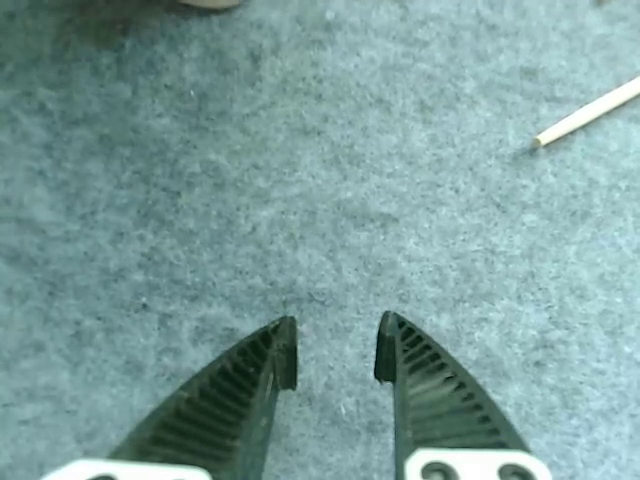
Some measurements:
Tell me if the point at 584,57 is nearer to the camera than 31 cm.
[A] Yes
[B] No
A
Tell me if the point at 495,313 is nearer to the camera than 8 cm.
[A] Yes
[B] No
B
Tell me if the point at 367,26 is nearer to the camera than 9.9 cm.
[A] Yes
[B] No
B
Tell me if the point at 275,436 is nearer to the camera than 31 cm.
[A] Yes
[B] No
A
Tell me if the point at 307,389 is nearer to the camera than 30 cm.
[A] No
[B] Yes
B
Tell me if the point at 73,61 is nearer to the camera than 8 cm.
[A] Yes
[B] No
B
